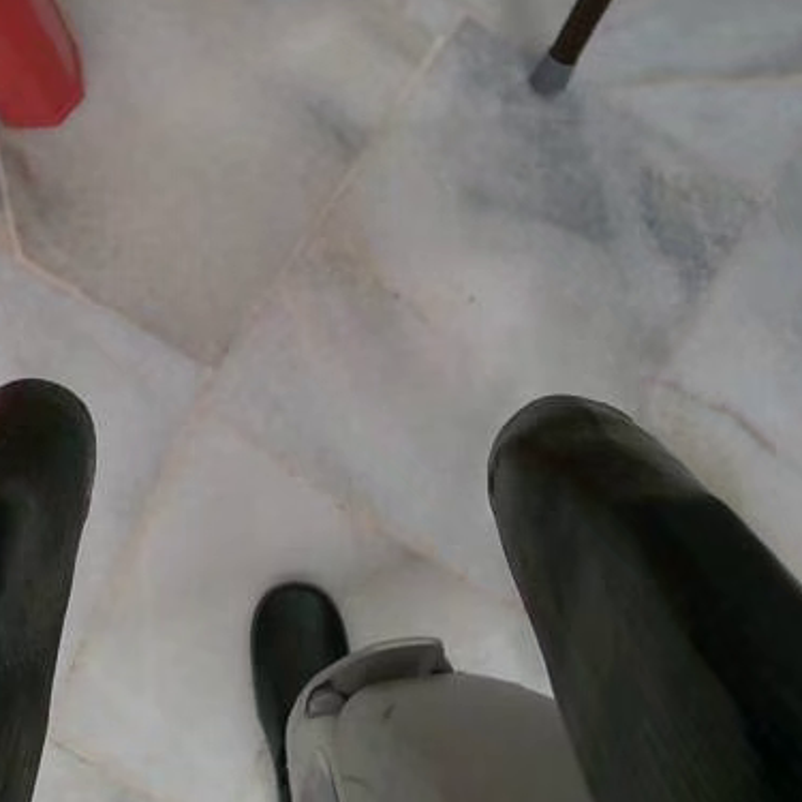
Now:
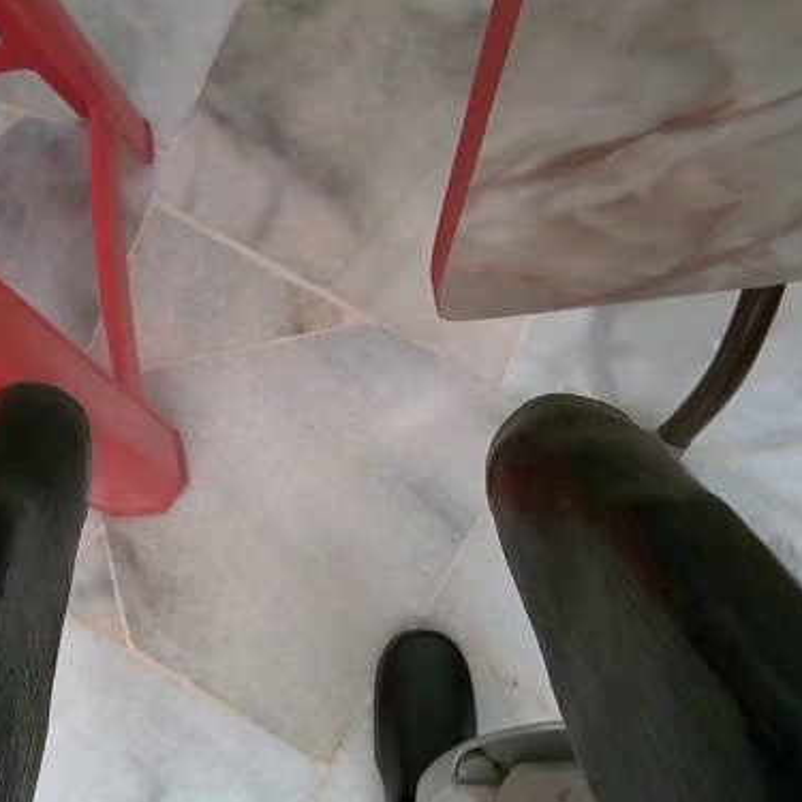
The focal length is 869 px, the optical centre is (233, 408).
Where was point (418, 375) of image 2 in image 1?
out of view
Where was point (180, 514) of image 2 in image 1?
[74, 126]
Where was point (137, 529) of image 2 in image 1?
[31, 140]
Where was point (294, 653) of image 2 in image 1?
[184, 263]
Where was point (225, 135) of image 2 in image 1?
out of view
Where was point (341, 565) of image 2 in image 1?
[234, 180]
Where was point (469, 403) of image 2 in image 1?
[368, 27]
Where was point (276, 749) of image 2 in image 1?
[164, 353]
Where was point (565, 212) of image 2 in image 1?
out of view
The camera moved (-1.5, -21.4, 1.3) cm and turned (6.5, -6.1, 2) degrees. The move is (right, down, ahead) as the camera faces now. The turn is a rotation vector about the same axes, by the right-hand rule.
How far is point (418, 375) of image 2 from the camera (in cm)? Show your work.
Same point in image 1: out of view, so can't triangulate
Estimated depth ≈ 66.1 cm
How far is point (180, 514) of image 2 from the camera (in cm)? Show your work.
Same point in image 1: (74, 126)
Lens distortion: small
Corrected for the turn = (74, 126) rotated by (-6.5, 6.1, -2) degrees = (164, 239)
Shift in y = 239 − 514 = -275 px
Pixels from centre = 239 − 408 = -169 px
Depth = (focal length × move down − pixels from centre × move ahead) ÷ shift = (869 × (-21.4) − (-169) × 1.3) ÷ (-275) = (-18596.6 − (-219.7)) ÷ (-275) = -18376.9 ÷ (-275) = 66.8 cm
